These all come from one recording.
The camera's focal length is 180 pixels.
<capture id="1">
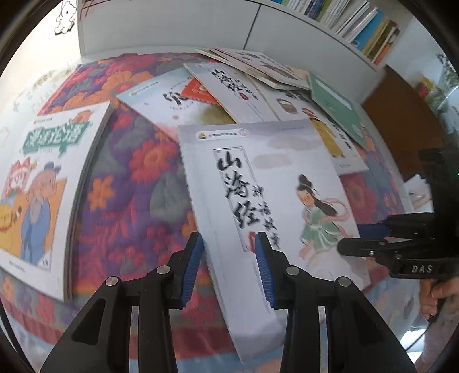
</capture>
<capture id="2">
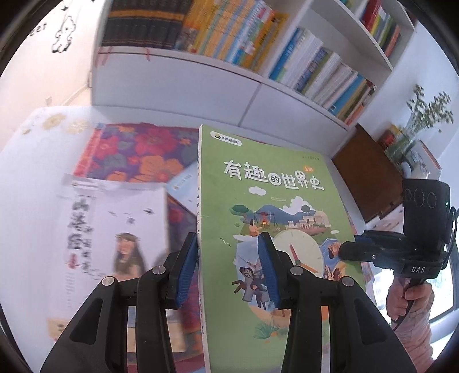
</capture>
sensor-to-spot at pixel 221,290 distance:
4 inches
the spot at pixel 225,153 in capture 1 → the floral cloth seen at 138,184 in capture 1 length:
3 inches
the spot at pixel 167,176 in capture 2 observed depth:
12 inches
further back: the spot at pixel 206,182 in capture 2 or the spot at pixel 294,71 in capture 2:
the spot at pixel 294,71 in capture 2
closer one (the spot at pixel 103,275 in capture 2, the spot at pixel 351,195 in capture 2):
the spot at pixel 103,275 in capture 2
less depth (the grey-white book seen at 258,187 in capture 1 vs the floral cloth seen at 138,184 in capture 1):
the floral cloth
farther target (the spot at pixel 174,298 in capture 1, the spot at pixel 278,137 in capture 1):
the spot at pixel 278,137 in capture 1
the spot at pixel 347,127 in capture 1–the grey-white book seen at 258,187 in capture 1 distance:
11 inches
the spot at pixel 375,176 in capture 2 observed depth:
20 inches
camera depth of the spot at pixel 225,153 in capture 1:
7 inches
